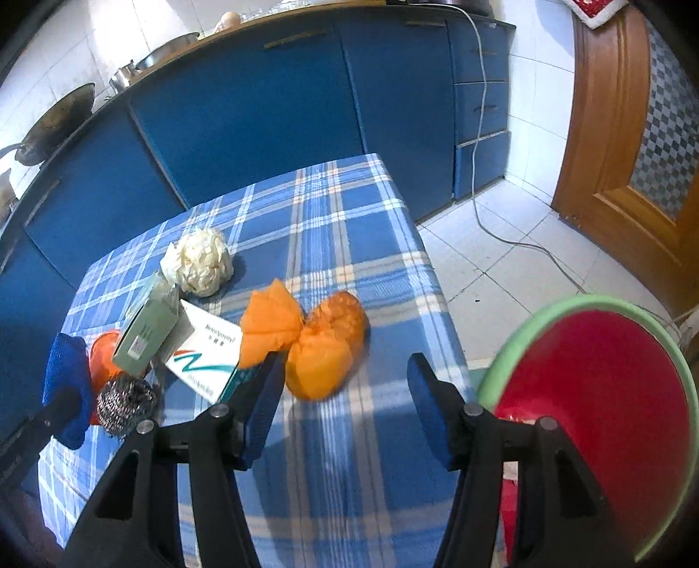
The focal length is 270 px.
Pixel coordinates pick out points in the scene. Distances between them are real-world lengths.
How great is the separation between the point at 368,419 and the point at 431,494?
0.168 feet

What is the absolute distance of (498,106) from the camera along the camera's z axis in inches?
30.05

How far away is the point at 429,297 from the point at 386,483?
0.108 m

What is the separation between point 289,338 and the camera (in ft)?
0.448

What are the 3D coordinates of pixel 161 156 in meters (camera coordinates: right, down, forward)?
(-0.373, -0.266, 0.395)

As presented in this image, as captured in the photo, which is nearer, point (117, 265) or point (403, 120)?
point (117, 265)

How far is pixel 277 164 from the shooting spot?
559 mm

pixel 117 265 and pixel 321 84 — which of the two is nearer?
pixel 117 265

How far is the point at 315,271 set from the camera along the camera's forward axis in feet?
0.631

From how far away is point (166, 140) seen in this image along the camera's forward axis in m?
0.382

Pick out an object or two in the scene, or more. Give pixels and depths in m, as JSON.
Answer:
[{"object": "blue plaid cloth", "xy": [349, 245], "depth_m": 0.202}, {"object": "crumpled orange paper", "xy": [320, 345], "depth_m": 0.130}, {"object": "white-and-teal capsule box", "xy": [205, 354], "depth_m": 0.145}, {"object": "green medicine box", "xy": [148, 323], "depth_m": 0.134}]

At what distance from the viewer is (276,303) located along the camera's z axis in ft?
0.482

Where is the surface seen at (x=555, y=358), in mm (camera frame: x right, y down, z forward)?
(199, 66, 193)

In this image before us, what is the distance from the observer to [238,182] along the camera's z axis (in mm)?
536

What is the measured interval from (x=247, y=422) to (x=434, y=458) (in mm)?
88

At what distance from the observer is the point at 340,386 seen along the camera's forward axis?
5.42 inches

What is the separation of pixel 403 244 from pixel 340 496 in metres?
0.166

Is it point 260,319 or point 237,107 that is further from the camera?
point 237,107
